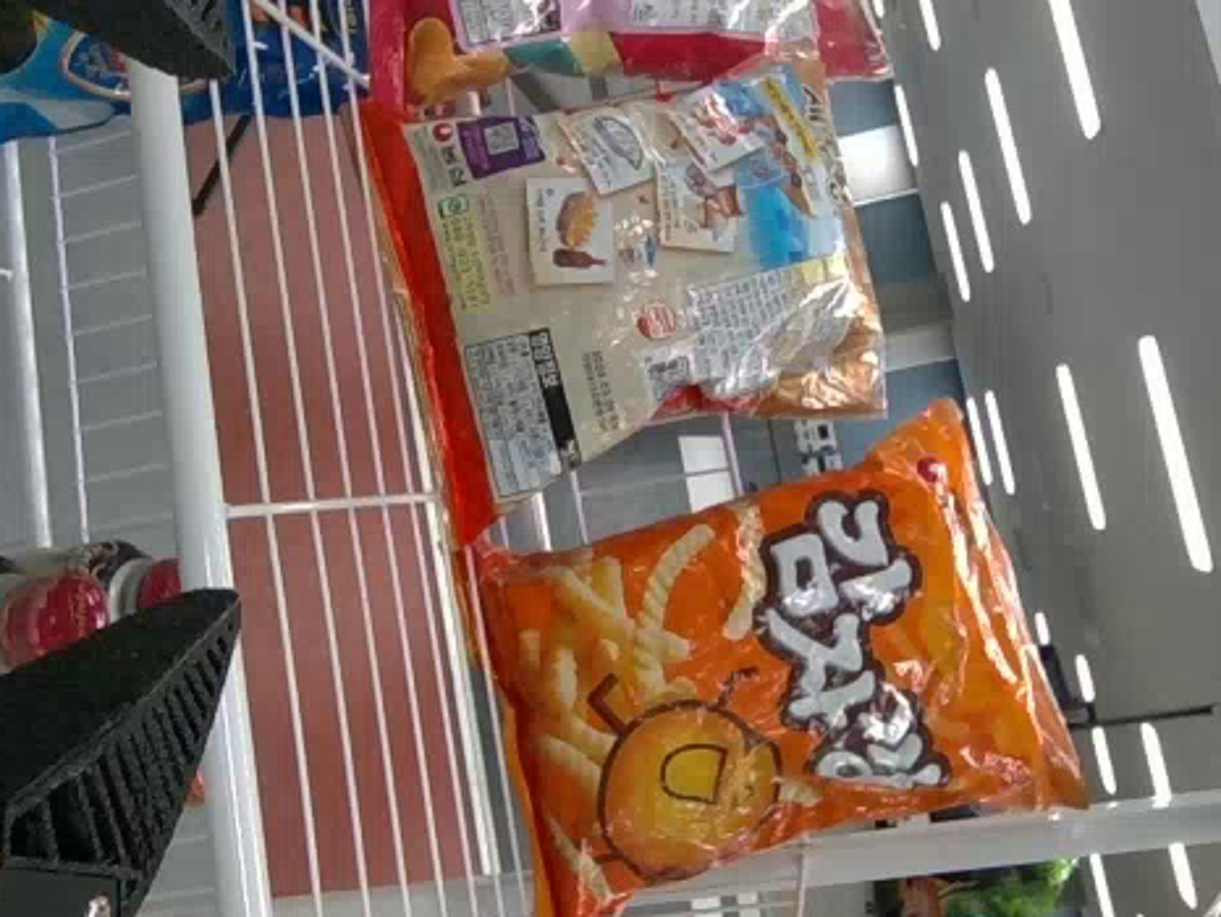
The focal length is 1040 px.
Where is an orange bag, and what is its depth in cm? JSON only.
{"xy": [753, 679], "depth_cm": 39.3}
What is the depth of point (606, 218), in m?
0.384
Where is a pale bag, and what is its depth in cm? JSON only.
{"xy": [648, 268], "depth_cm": 38.6}
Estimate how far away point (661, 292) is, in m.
0.387
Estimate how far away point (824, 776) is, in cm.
40.0
